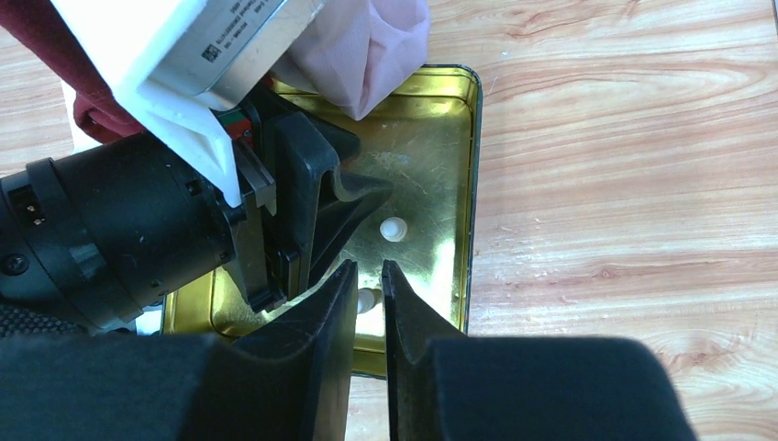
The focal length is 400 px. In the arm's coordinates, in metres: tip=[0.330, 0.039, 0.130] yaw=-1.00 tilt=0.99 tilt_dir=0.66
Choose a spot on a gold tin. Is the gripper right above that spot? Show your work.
Gold tin: pixel (419, 132)
Spot straight below the gripper: (399, 267)
Error right in the picture ≈ 0.014 m
Error up in the picture ≈ 0.087 m
Picture right, in the arm's axes = (cos(yaw), sin(yaw)) = (cos(-1.00), sin(-1.00)) = (0.540, -0.841)
Picture up, in the arm's axes = (-sin(yaw), cos(yaw)) = (0.841, 0.540)
Move = error right × picture right + error up × picture up = 0.014 × (0.540, -0.841) + 0.087 × (0.841, 0.540) = (0.081, 0.035) m
New position = tip + move = (0.330, 0.039) + (0.081, 0.035) = (0.411, 0.074) m
Distance to move = √(0.081² + 0.035²) = 0.088 m
Lined up (within 0.02 m)? 0.088 ≥ 0.02, so no
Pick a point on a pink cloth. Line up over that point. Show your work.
Pink cloth: pixel (358, 52)
Spot straight below the gripper: (399, 267)
Error right in the picture ≈ -0.006 m
Error up in the picture ≈ 0.089 m
Picture right, in the arm's axes = (cos(yaw), sin(yaw)) = (cos(-1.00), sin(-1.00)) = (0.540, -0.841)
Picture up, in the arm's axes = (-sin(yaw), cos(yaw)) = (0.841, 0.540)
Move = error right × picture right + error up × picture up = -0.006 × (0.540, -0.841) + 0.089 × (0.841, 0.540) = (0.072, 0.053) m
New position = tip + move = (0.330, 0.039) + (0.072, 0.053) = (0.402, 0.092) m
Distance to move = √(0.072² + 0.053²) = 0.089 m
Already lined up (within 0.02 m)? 0.089 ≥ 0.02, so no
